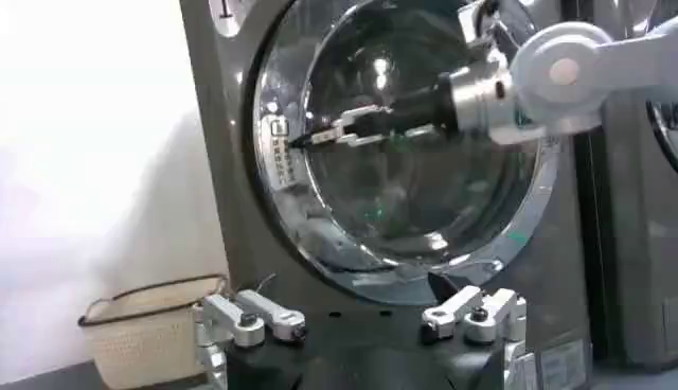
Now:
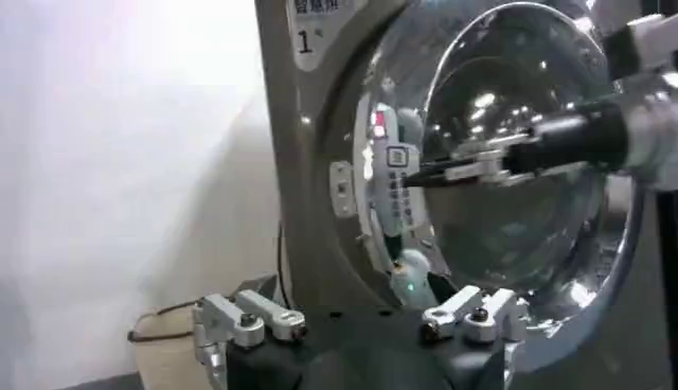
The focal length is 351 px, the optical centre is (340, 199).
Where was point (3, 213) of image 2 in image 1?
out of view
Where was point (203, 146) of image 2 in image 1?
[152, 127]
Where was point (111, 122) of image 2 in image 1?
[49, 103]
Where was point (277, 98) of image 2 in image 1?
[201, 65]
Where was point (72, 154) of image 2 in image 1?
[6, 138]
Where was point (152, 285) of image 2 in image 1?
[105, 271]
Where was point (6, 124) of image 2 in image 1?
out of view
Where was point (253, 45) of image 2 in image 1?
hidden
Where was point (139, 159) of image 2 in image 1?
[83, 142]
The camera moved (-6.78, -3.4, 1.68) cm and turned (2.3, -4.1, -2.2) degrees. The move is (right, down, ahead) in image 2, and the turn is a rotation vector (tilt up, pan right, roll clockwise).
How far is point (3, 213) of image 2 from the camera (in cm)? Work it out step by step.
In image 1: out of view, so can't triangulate
Depth by eye: about 107.9 cm
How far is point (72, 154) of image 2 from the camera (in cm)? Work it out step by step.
In image 1: (6, 138)
Lens distortion: small
With the camera's turn undone = (6, 138) rotated by (-2.3, 4.1, 2.2) degrees = (55, 144)
Parallax in x = 55 - 72 = -17 px
Pixels from centre = 55 - 340 = -285 px
Depth = (focal length * move right - pixels from centre * move ahead) / parallax = (351 * (-6.78) - (-285) * 1.68) / (-17) = (-2379.78 - (-478.8)) / (-17) = -1900.98 / (-17) = 111.8 cm
